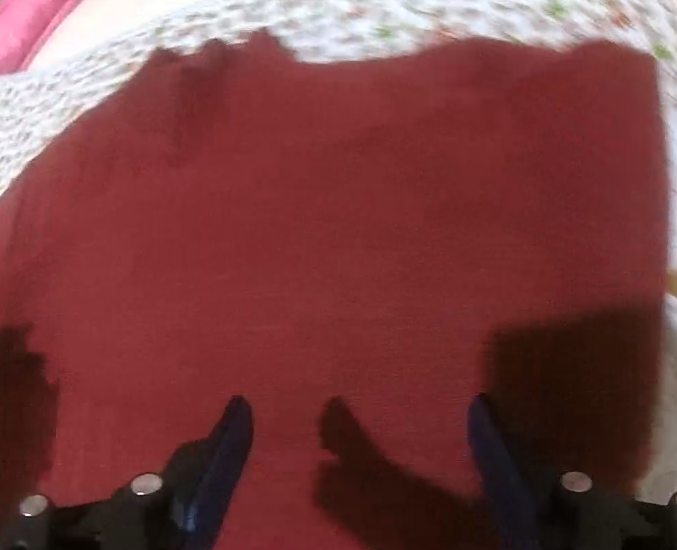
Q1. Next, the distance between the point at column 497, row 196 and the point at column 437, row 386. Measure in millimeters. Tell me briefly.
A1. Approximately 79 mm.

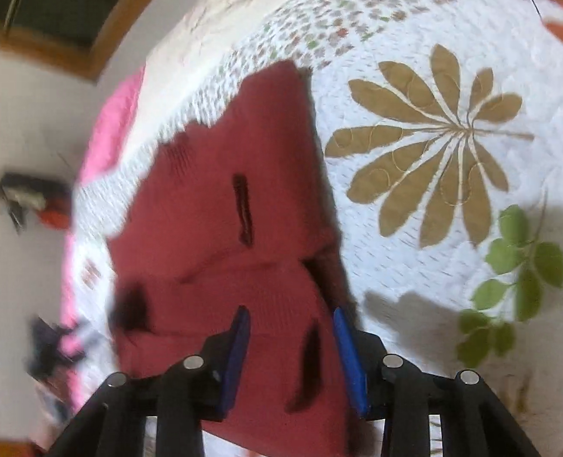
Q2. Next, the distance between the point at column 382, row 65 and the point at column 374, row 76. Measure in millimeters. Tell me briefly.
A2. Approximately 11 mm.

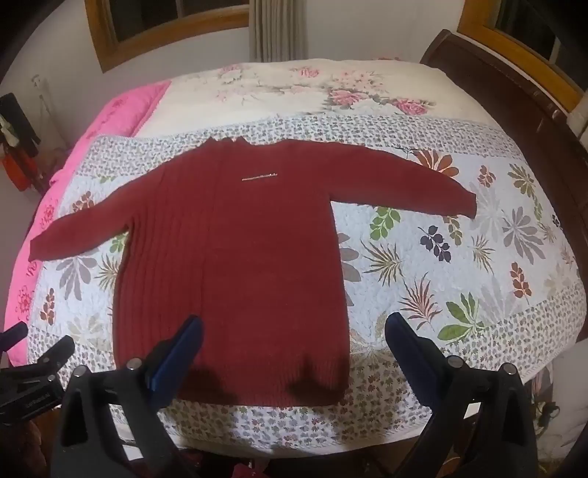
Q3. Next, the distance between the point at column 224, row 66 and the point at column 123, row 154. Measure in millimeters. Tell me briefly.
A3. Approximately 736 mm.

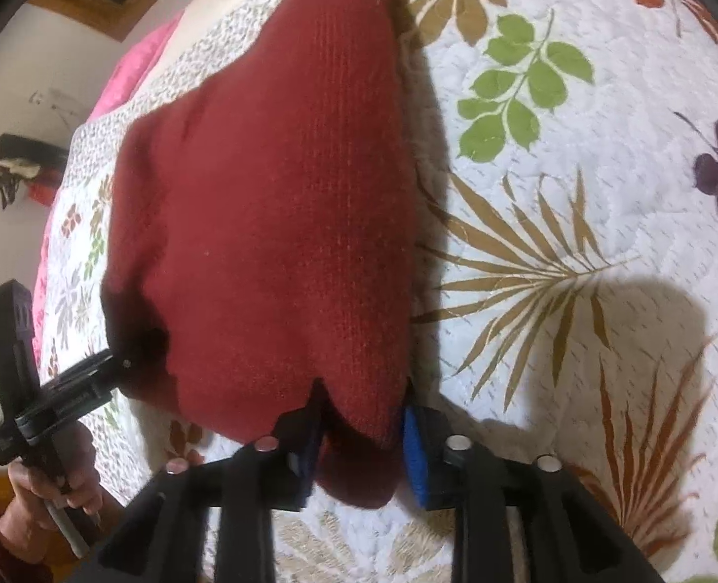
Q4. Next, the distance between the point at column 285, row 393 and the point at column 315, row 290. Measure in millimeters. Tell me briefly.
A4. Approximately 47 mm.

